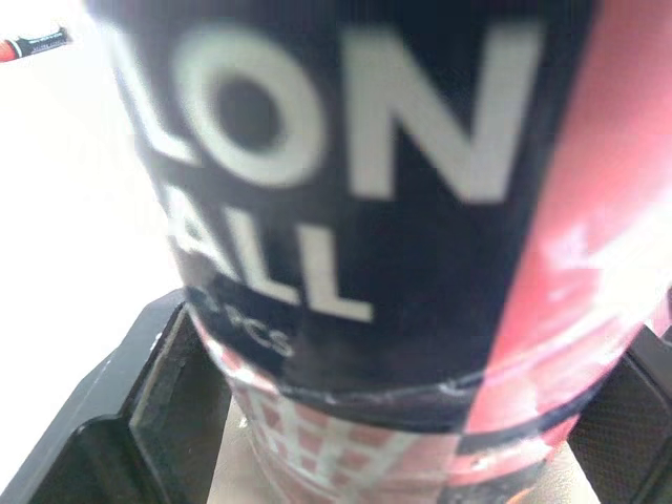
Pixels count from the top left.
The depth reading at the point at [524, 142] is 0.047 m.
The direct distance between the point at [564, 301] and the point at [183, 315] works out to 0.061 m.
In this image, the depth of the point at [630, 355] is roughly 0.066 m.
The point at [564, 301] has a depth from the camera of 0.061 m.
